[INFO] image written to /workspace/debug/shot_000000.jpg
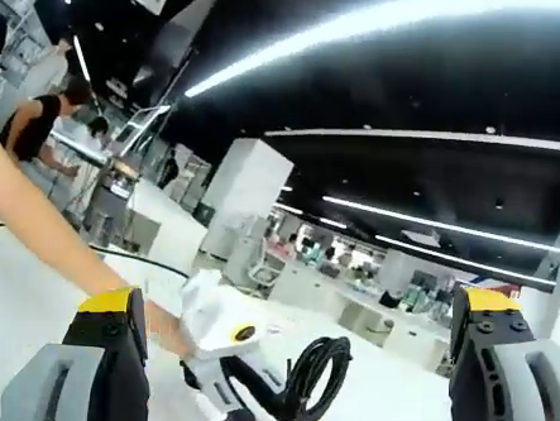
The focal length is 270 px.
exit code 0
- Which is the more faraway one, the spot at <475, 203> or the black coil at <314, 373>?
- the spot at <475, 203>
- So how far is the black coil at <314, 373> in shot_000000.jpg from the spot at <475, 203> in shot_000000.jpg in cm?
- roughly 411 centimetres
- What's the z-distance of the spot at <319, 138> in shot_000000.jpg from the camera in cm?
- roughly 402 centimetres
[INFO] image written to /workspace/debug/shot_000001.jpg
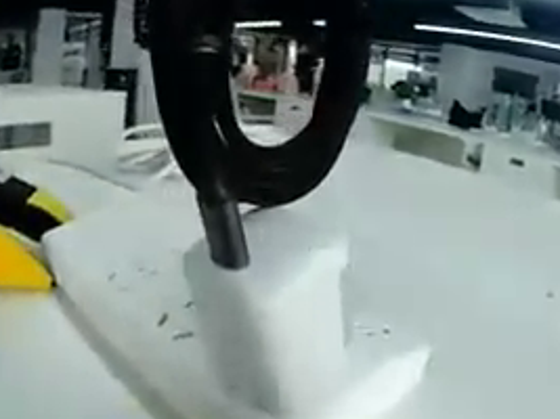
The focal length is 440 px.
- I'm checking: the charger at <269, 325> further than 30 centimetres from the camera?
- no
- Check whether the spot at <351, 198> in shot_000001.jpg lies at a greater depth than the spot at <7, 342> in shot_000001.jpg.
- yes
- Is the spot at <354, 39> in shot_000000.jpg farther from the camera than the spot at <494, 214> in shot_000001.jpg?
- yes
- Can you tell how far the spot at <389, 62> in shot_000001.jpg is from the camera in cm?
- roughly 466 centimetres
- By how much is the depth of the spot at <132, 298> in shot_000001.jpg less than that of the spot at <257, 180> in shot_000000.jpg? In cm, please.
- 453 centimetres
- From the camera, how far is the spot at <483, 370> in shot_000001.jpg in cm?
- roughly 20 centimetres
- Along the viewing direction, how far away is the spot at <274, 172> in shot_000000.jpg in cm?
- roughly 493 centimetres
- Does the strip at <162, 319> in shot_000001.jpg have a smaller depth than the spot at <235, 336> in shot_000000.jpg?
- yes
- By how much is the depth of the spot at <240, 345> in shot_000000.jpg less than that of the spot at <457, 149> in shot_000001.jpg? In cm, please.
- 230 centimetres
